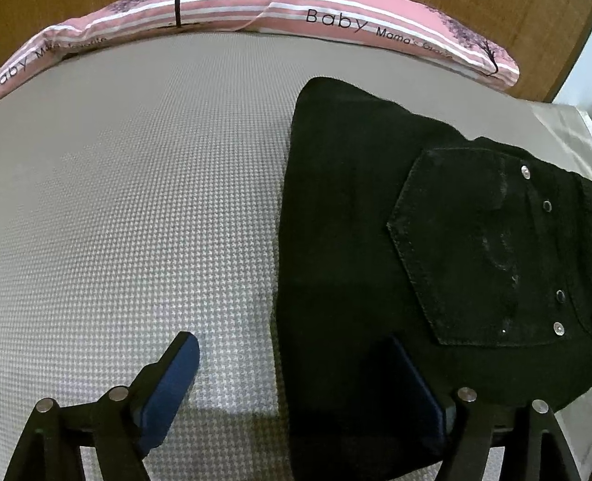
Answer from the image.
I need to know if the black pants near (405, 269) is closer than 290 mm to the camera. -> yep
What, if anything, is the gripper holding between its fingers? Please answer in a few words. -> Nothing; its fingers are apart.
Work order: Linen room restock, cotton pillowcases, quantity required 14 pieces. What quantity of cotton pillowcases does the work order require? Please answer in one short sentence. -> The work order requires 14 pieces.
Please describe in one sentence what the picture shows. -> A black garment lies on a grey textured surface, with a pink printed fabric item along the far edge and two dark gripper fingers visible in the foreground.
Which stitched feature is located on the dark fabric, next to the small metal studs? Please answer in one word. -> Pocket
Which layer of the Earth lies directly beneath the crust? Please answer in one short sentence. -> The mantle lies directly beneath the crust.
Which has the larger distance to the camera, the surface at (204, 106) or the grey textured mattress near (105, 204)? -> surface at (204, 106)
